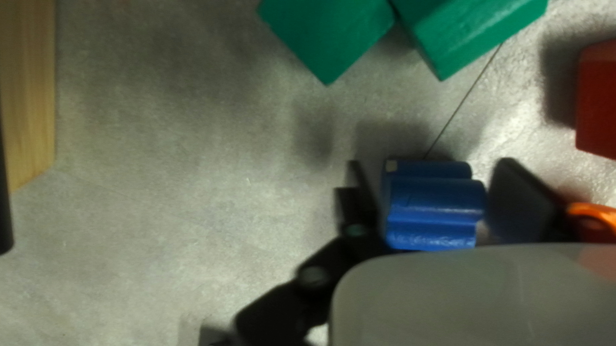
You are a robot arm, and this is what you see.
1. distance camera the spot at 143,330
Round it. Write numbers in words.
Eleven inches
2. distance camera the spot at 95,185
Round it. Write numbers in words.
Eight inches
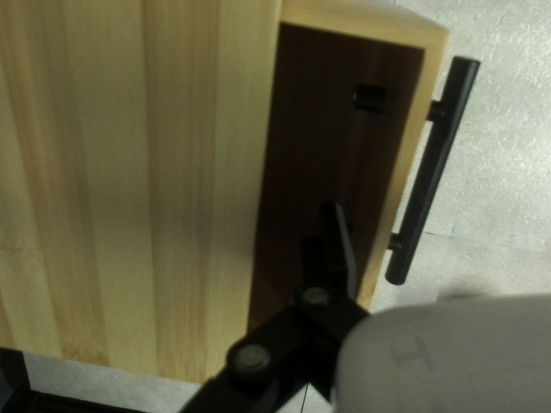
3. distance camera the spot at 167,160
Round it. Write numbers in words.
Five inches
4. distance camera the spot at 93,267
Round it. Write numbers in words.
Seven inches
